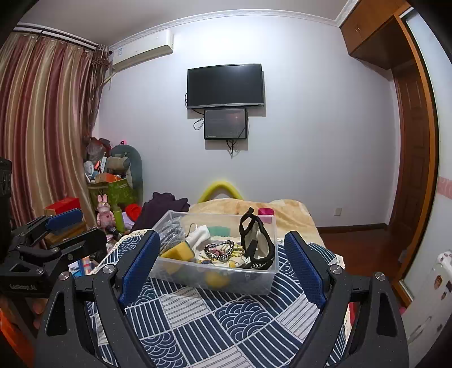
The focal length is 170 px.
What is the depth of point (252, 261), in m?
0.246
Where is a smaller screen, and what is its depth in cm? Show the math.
Location: (225, 123)
Opposite edges: (204, 124), (246, 123)
Size in the image = √((246 − 204)² + (124 − 123)²) = 42 px
Real size ≈ 38.5 cm
Distance = focal length × real size ÷ size in the image = 170 × 38.5 ÷ 42 = 155.8 cm
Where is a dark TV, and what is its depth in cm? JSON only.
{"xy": [225, 85], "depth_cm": 142.2}
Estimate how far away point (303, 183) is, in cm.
159.0
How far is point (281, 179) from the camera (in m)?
1.620
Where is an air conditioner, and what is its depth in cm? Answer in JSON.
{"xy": [141, 51], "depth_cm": 136.1}
